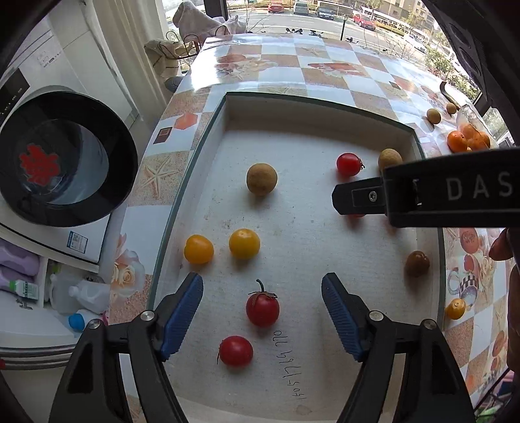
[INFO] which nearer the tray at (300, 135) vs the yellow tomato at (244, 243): yellow tomato
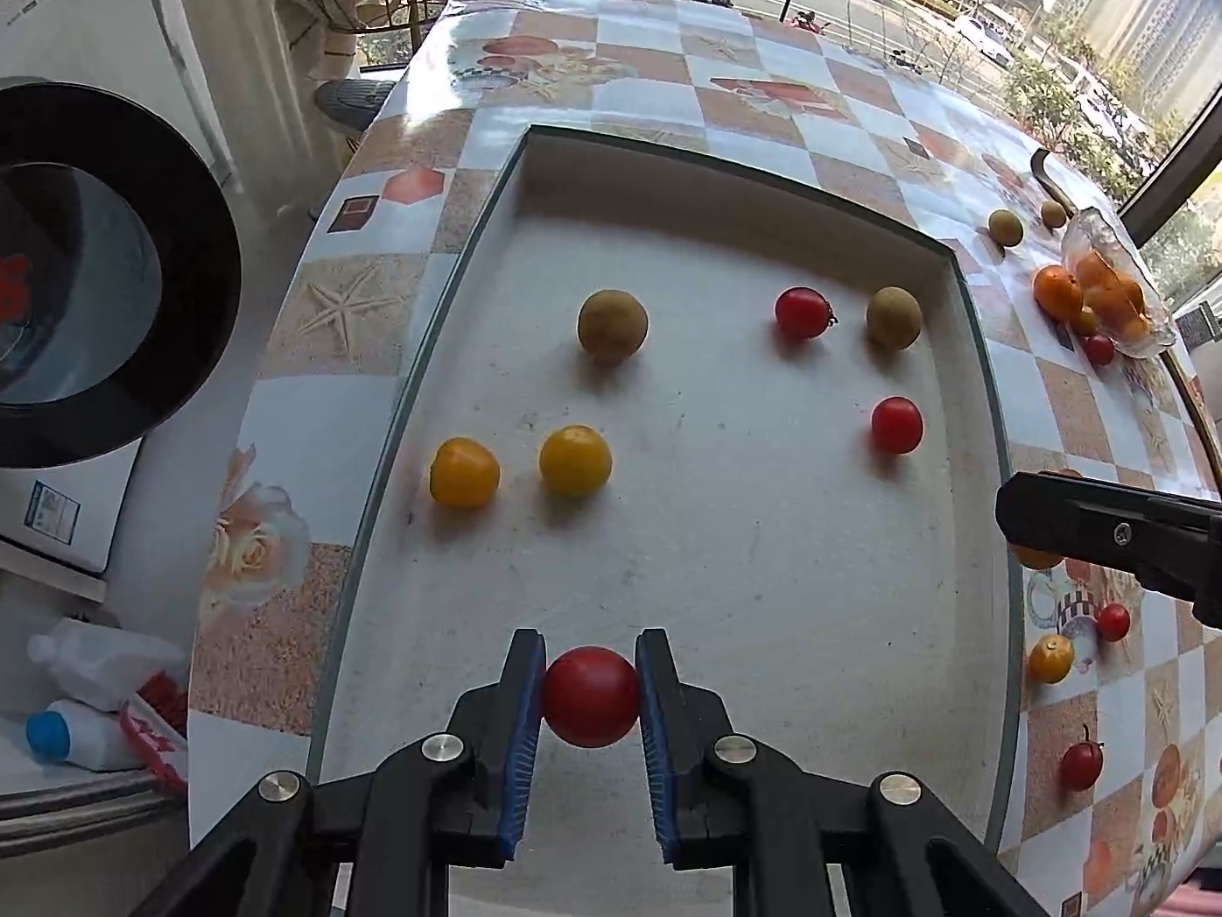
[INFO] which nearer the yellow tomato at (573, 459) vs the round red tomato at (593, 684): round red tomato
